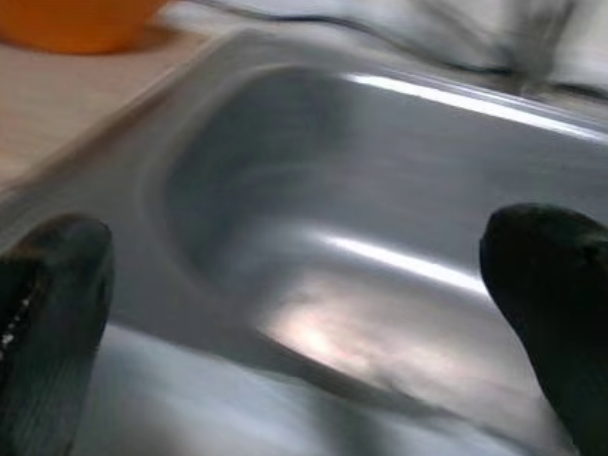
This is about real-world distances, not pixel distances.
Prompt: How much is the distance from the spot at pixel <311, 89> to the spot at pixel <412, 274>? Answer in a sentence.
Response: The real-world distance between the spot at pixel <311, 89> and the spot at pixel <412, 274> is approximately 20.0cm.

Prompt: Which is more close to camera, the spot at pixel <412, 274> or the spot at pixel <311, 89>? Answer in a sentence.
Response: Of the spot at pixel <412, 274> and the spot at pixel <311, 89>, the camera is closer to the spot at pixel <311, 89>.

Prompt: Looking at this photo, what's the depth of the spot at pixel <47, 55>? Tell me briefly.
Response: The spot at pixel <47, 55> sits 33.6cm from the camera.

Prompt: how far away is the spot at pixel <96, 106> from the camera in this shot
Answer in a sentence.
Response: Seen from the camera, the spot at pixel <96, 106> lies at a depth of 29.5cm.

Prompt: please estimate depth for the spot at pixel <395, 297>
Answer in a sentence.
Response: Measured from the camera, the spot at pixel <395, 297> is 52.5cm away.

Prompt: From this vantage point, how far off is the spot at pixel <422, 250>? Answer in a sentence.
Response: The range from the camera to the spot at pixel <422, 250> is 54.5cm.

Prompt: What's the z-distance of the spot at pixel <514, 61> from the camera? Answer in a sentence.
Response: The range from the camera to the spot at pixel <514, 61> is 48.7cm.

